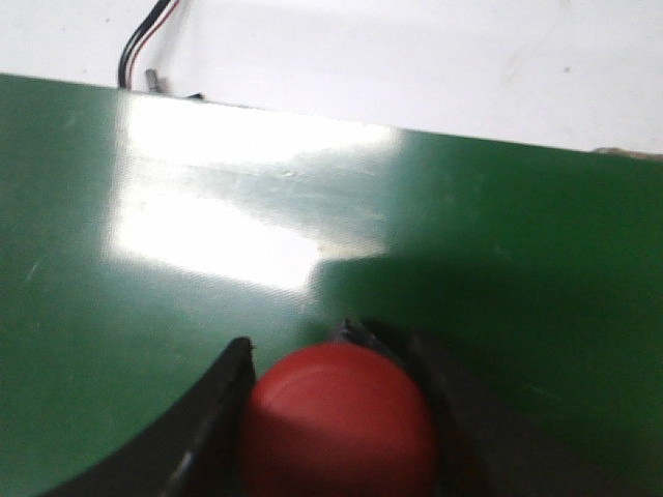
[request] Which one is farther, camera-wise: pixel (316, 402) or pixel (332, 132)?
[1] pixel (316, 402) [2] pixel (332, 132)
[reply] 2
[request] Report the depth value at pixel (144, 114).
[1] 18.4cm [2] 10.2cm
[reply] 1
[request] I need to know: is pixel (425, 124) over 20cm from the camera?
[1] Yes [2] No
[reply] 1
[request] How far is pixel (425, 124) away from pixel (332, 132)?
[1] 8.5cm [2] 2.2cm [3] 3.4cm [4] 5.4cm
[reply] 1
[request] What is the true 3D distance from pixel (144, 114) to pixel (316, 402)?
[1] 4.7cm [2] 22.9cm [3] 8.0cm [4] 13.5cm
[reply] 4
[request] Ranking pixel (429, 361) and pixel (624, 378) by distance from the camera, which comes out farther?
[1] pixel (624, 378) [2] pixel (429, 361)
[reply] 1
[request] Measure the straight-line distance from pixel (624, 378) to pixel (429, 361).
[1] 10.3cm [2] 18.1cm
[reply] 1
